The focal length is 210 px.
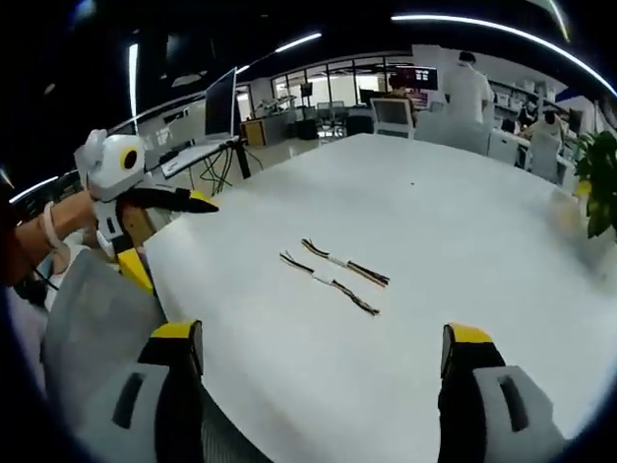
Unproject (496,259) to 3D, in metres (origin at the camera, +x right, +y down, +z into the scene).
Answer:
(0.313, 0.046, 0.240)

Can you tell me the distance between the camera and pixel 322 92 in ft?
15.50

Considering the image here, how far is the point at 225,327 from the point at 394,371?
8.26 inches

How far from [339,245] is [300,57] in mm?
5982

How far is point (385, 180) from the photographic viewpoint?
51.8 centimetres

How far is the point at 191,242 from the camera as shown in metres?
0.42

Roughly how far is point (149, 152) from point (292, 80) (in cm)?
435.3

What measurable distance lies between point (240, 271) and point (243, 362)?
155 mm

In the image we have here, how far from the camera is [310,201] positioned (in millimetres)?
474

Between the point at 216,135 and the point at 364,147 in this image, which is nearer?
the point at 216,135

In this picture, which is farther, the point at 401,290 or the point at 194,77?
the point at 194,77

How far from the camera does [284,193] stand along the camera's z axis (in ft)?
1.75

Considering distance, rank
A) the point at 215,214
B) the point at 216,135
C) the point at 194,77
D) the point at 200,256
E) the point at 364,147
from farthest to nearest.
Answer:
the point at 194,77 → the point at 364,147 → the point at 216,135 → the point at 215,214 → the point at 200,256

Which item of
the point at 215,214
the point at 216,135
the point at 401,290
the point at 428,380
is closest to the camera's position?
the point at 428,380

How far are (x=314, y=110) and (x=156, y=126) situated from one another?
420.7 cm

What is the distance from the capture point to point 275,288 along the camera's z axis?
0.932ft

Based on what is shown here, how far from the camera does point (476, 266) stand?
242 mm

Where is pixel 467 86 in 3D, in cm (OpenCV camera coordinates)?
(169.8, -160.3, 132.5)

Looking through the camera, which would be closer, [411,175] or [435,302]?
[435,302]

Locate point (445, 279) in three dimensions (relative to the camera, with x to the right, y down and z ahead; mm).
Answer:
(191, 67, 241)

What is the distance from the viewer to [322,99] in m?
4.83

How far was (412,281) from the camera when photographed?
0.25 m

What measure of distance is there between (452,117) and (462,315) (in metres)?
1.20
